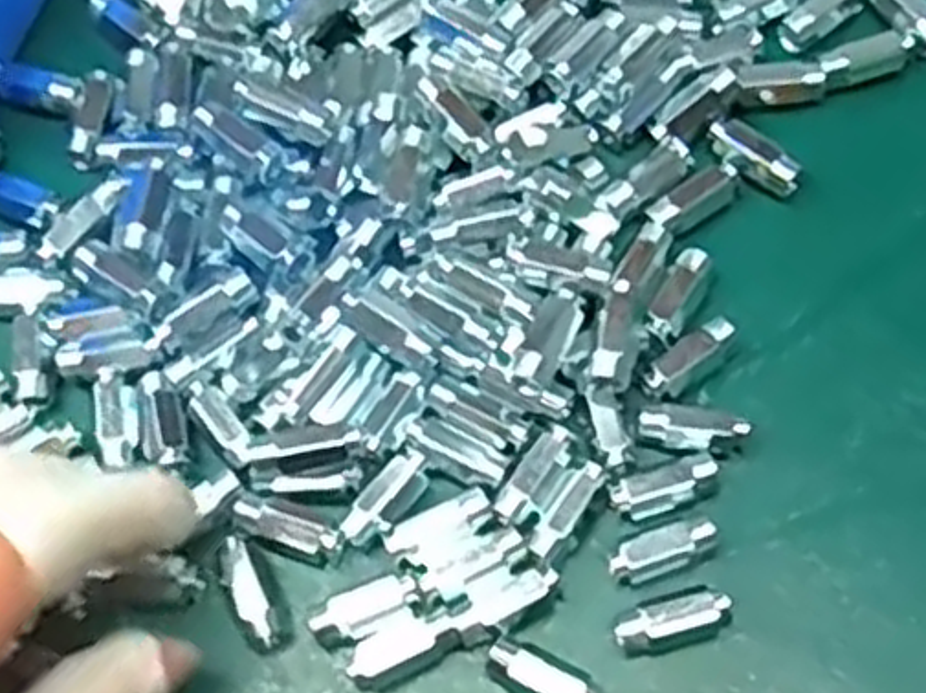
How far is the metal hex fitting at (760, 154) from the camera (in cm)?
34.2
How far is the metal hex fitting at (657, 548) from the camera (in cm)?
30.4
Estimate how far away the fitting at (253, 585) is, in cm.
30.0
